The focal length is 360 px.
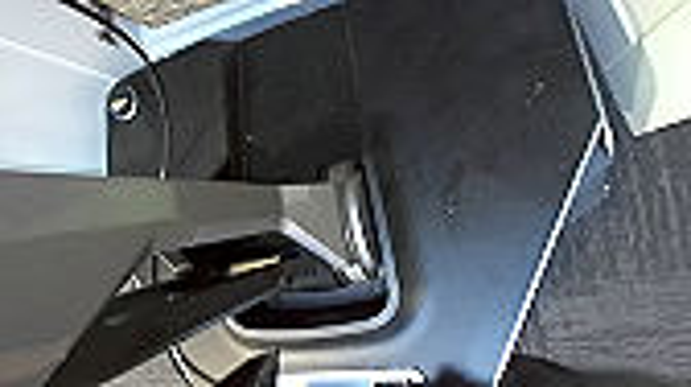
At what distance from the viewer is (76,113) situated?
2.074 feet

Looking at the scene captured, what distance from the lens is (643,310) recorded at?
1.917 ft

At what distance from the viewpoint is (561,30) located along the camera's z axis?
0.37m

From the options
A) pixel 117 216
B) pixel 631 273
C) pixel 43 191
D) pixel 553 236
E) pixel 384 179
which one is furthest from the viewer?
pixel 631 273

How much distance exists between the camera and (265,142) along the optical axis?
50.6 centimetres

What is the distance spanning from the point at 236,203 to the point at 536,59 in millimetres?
349

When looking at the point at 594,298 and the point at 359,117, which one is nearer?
the point at 359,117

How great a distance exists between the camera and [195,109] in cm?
52.1

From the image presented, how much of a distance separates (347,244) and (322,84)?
0.855ft

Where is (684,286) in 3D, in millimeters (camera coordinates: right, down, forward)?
(559, 143, 570)

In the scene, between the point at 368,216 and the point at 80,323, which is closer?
the point at 80,323

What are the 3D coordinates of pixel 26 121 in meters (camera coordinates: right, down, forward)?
(-0.490, -0.119, 0.565)

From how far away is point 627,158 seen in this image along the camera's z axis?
593mm

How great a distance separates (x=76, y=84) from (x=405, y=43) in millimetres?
585

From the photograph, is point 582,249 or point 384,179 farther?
point 582,249

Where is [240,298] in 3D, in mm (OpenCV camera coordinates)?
(-56, 60, 213)

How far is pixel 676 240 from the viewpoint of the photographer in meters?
0.57

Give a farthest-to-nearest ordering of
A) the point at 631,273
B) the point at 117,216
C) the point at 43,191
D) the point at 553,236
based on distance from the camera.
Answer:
the point at 631,273 > the point at 553,236 > the point at 117,216 > the point at 43,191

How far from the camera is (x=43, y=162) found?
22.90 inches

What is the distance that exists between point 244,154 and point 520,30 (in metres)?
0.37

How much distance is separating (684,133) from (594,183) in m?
0.36

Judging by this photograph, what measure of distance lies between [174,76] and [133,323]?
48.6 centimetres

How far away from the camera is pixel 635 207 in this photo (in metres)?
0.59
